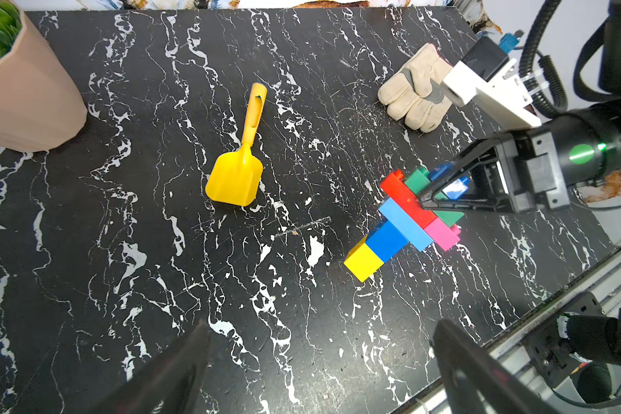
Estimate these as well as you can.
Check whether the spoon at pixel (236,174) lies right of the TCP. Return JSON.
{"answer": false}

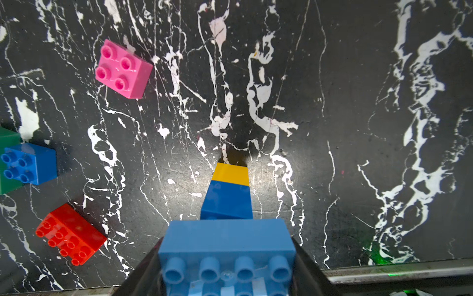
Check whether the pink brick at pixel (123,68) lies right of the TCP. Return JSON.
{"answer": false}

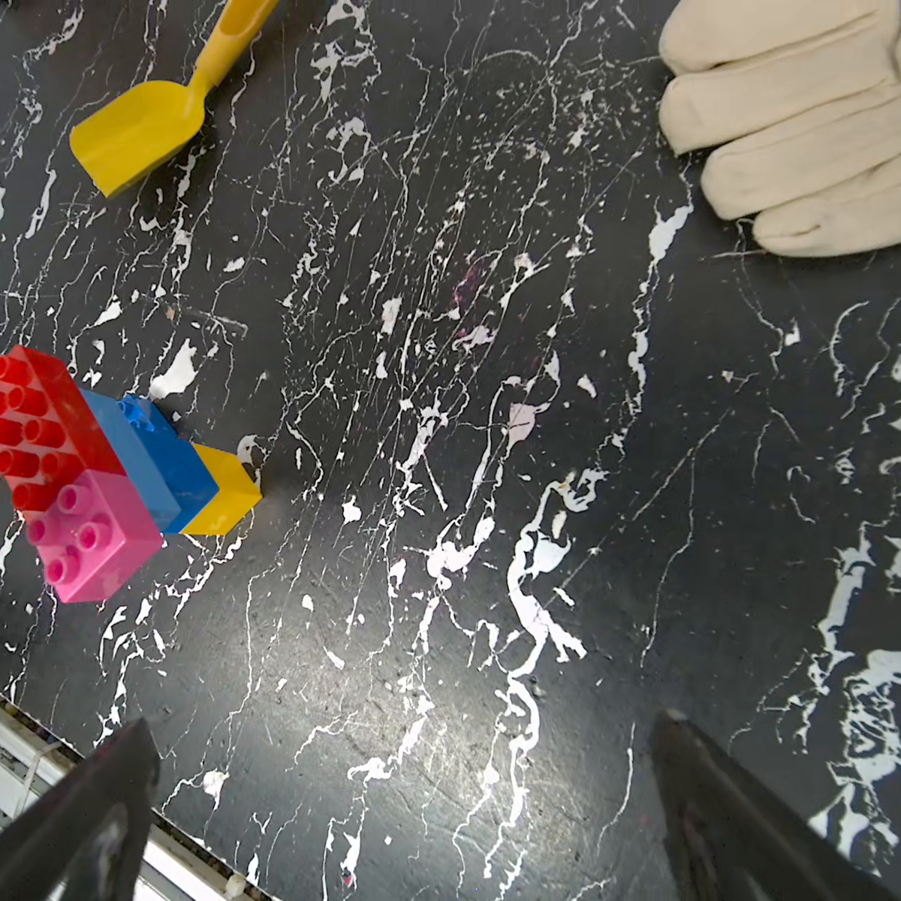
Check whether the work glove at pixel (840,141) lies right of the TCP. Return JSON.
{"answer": true}

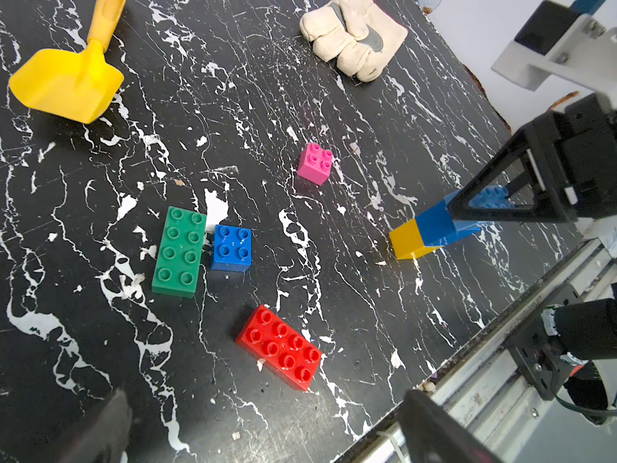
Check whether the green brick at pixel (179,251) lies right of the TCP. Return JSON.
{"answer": false}

